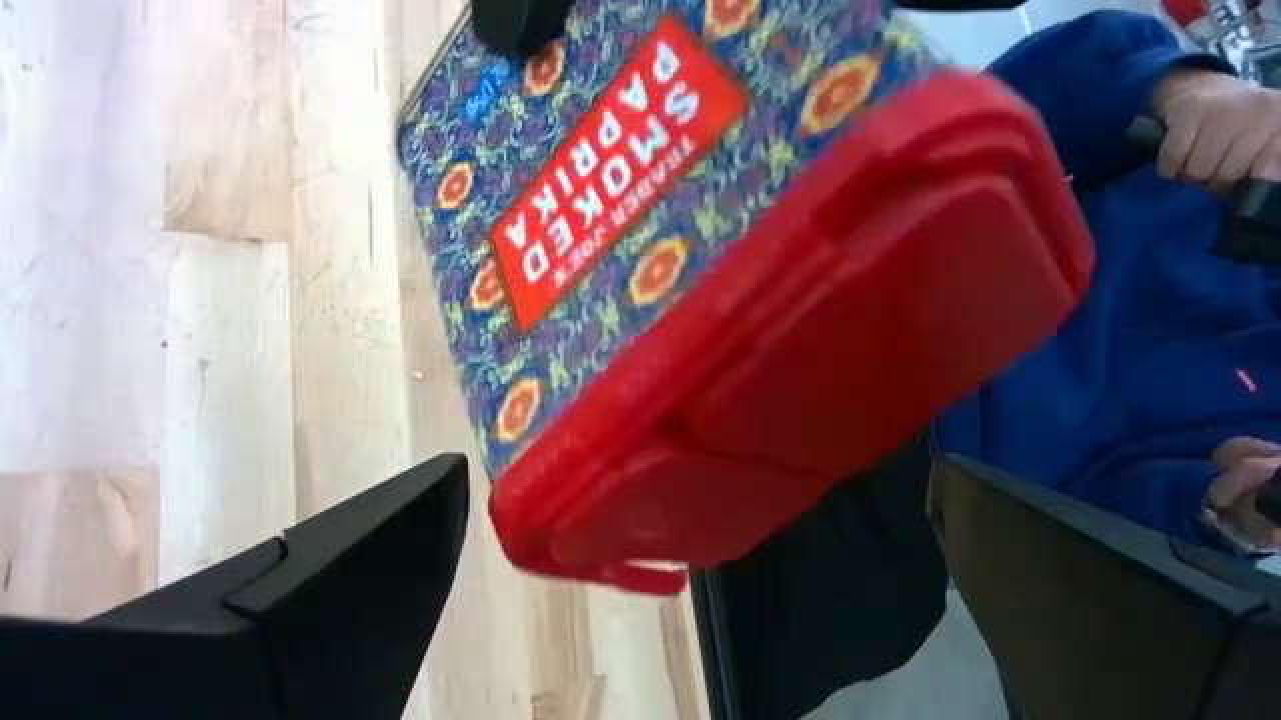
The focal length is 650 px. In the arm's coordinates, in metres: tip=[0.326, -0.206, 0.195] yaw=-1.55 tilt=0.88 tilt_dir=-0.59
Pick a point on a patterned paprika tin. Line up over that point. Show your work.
Patterned paprika tin: pixel (757, 243)
Spot straight below the gripper: (706, 479)
Gap right in the image ≈ -0.035 m (measured parallel to the ground, though from here the point appears right of the landing spot)
Gap up in the image ≈ 0.010 m
Image right, in the arm's axes = (cos(yaw), sin(yaw)) = (cos(-1.55), sin(-1.55)) = (0.021, -1.000)
Image up, in the arm's axes = (-sin(yaw), cos(yaw)) = (1.000, 0.021)
Move = gap right × image right + gap up × image up = -0.035 × (0.021, -1.000) + 0.010 × (1.000, 0.021) = (0.009, 0.035) m
Target = tip + move = (0.326, -0.206) + (0.009, 0.035) = (0.335, -0.171) m
Length of the move = √(0.009² + 0.035²) = 0.036 m
Lined up already (within 0.02 m)? 0.036 ≥ 0.02, so no
